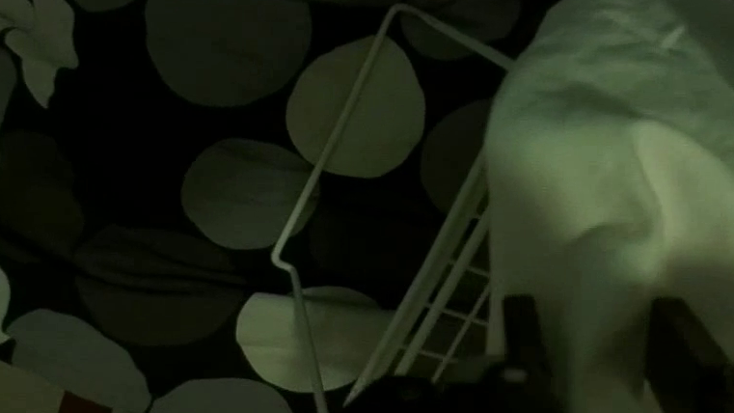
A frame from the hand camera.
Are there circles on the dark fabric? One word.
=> Yes
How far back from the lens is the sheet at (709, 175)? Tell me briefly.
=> Around 15.6cm.
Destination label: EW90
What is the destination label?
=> The destination label is EW90.
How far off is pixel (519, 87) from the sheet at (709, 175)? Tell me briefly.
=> approx 5.1cm
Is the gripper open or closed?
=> It looks open.
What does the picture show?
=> A dimly lit view of a pale cloth over a white wire rack or basket, on dark fabric with large round spots, with dark gripper fingers at the bottom edge.
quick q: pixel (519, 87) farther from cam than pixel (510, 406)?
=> yes
